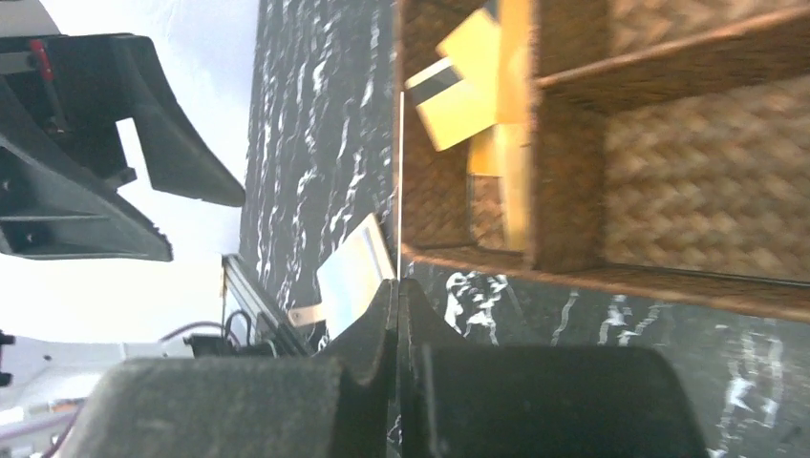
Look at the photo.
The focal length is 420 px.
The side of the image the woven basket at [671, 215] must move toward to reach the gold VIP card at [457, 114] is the left.
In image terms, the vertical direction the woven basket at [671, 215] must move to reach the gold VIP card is up.
